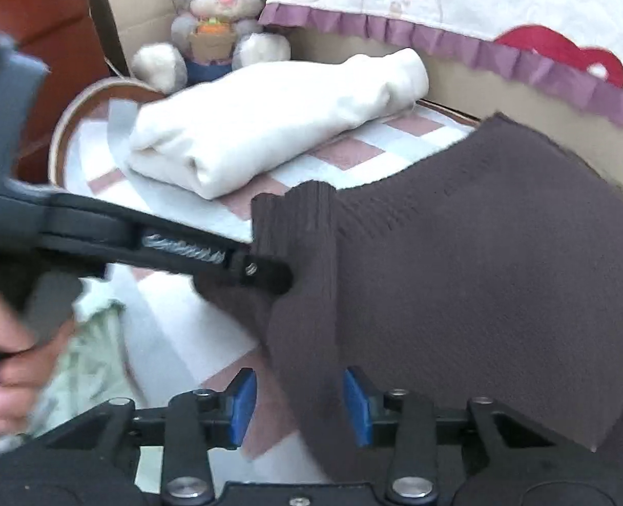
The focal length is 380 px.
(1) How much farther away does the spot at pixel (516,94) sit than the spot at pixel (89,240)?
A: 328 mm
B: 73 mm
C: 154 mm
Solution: A
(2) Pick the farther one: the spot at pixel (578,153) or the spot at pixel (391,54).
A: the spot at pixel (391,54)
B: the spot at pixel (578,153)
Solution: A
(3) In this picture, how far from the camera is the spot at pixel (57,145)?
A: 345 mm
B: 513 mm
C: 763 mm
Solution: B
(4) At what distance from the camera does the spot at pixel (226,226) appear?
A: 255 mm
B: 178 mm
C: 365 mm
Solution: C
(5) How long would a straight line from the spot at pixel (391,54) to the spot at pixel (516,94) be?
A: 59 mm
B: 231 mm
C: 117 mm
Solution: B
